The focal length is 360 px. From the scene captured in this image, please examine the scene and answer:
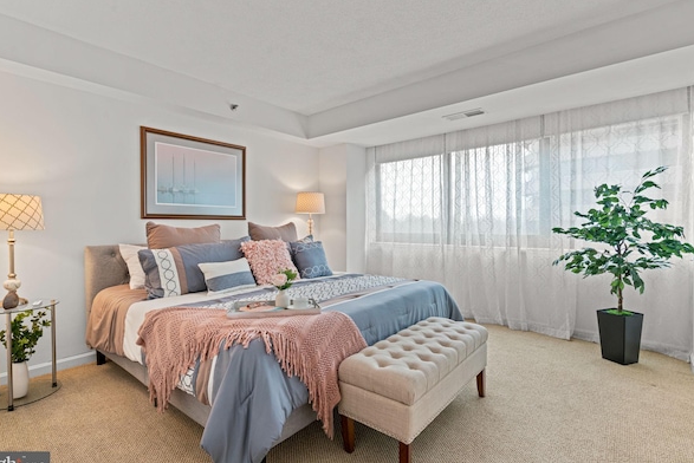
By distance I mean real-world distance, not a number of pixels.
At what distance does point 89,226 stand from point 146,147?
0.88 meters

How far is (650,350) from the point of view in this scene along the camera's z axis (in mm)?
3317

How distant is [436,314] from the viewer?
2.92 metres

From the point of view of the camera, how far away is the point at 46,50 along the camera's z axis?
2.62m

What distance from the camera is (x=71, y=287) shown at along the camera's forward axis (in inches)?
119

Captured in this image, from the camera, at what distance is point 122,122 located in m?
3.28

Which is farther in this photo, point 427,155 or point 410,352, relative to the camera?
point 427,155

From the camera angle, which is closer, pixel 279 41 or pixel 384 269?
pixel 279 41

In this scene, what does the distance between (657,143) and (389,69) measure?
8.15 ft

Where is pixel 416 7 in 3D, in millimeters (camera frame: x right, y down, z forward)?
(459, -1476, 2362)

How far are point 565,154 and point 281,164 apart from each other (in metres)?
3.27

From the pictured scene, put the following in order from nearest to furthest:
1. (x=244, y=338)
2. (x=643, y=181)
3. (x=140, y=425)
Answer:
(x=244, y=338)
(x=140, y=425)
(x=643, y=181)

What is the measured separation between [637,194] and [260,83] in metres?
3.74

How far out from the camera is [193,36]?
2.68m

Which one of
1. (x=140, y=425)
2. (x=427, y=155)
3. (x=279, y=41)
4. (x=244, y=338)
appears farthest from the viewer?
(x=427, y=155)

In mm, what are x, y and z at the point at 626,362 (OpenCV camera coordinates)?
(2302, 1077, 3007)

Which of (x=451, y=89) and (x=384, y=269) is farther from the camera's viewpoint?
(x=384, y=269)

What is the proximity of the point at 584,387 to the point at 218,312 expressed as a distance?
8.56 ft

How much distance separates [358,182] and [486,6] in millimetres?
3081

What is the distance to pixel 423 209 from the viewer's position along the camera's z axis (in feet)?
15.9

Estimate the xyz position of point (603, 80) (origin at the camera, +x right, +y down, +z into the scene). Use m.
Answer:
(2.05, -1.20, 2.87)

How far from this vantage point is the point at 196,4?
2.29 meters

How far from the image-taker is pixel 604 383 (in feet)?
8.85
